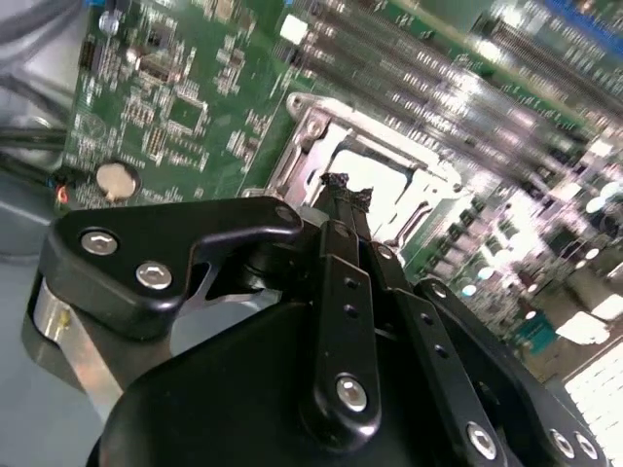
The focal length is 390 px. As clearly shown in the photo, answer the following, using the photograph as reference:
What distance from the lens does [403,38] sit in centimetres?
16.2

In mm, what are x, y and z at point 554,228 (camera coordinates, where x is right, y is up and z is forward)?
(136, 2, 213)

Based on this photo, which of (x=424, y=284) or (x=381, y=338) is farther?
(x=424, y=284)

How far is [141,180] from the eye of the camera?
20.5 centimetres

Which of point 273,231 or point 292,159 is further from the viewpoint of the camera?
point 292,159

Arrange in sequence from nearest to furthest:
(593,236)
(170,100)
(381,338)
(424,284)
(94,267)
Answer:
(94,267) → (381,338) → (424,284) → (170,100) → (593,236)

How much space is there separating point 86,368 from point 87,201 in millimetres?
172

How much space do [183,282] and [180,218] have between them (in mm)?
21

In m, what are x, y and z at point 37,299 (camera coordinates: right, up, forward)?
(-0.054, -0.013, 0.076)

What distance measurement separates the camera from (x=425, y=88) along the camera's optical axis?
17.4 centimetres

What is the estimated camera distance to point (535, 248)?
22.1 cm

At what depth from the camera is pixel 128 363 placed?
67mm

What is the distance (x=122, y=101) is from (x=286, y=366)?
0.17 metres

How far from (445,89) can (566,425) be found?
0.14 meters

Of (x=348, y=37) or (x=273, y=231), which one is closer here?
(x=273, y=231)

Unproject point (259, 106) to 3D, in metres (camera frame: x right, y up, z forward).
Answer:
(-0.024, 0.060, 0.184)

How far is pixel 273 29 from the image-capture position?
0.547ft

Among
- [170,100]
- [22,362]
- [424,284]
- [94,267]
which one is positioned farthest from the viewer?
[170,100]

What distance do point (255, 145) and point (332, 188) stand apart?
0.06m

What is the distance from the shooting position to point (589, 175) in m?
0.18

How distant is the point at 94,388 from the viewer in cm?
6.8

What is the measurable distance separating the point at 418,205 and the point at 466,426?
14.9 cm

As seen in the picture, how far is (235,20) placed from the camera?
6.50 inches
